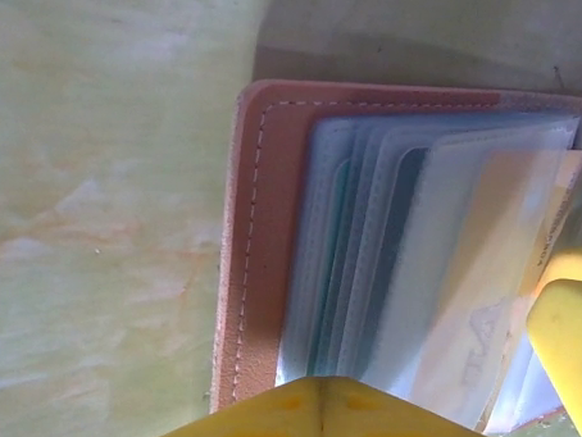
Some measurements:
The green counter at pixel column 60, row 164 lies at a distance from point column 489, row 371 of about 10.5cm.
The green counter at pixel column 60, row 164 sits 6.7cm from the camera.
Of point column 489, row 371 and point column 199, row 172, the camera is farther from point column 489, row 371.
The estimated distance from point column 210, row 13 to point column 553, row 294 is 8.8cm.
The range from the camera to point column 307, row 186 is 8.0cm.
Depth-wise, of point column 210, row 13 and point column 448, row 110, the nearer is point column 210, row 13.
